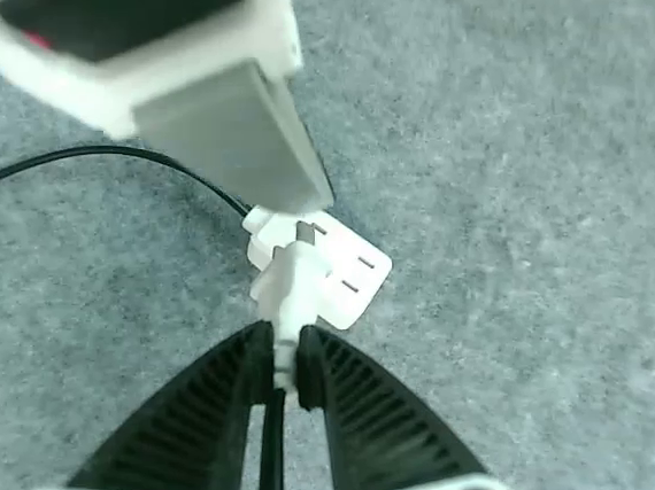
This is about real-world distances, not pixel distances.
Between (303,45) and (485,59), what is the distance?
0.265ft

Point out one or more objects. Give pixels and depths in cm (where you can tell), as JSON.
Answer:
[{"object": "two-prong plug", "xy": [289, 288]}, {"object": "outlet socket", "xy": [348, 273], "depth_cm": 18.7}]

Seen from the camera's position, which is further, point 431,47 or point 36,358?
point 431,47

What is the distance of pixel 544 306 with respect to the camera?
0.690ft

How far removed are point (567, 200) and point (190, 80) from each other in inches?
7.24

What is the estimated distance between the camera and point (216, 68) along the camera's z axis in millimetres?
85

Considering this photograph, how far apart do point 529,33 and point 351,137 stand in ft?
0.321

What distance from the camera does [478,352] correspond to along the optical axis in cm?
20.4

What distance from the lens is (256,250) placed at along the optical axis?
19.2 centimetres

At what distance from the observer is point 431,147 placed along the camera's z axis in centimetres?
22.0

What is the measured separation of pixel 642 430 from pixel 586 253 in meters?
0.073

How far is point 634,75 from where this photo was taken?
0.237 metres

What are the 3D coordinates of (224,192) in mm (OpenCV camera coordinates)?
(-41, -21, 208)

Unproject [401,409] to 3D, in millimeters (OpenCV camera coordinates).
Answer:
(14, 31, 98)

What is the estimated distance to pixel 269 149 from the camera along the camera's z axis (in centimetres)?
10.3

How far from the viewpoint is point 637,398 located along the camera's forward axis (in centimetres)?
20.7

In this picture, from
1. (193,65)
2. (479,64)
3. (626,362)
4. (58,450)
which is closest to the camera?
(193,65)

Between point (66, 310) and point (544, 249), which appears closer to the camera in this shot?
point (66, 310)
